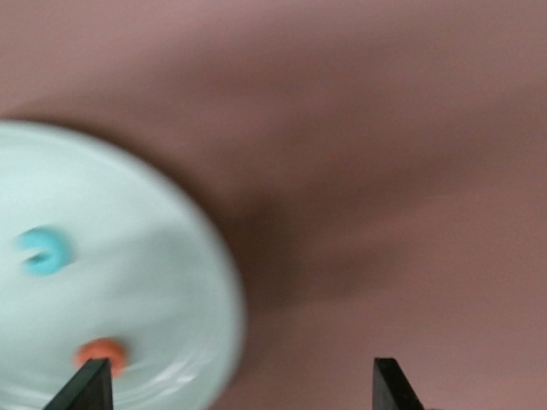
[request] Measured from the camera, is the point at [400, 316] farther than the point at [175, 255]? Return a boolean.
[reply] True
[request] Quick one: depth of the point at [501, 314] in millimetres?
[reply] The depth is 259 mm.
[request] Find the distance between the point at [515, 315] and the green plate at [188, 264]. Report lengths in millimetres.
[reply] Roughly 192 mm in a straight line.
[request] What's the camera depth reading for the green plate at [188, 264] in millimetres?
[reply] Somewhere near 223 mm.
[request] In the actual world, the point at [370, 379] is how far from the point at [400, 316] in millimetres?
[reply] Just about 49 mm.
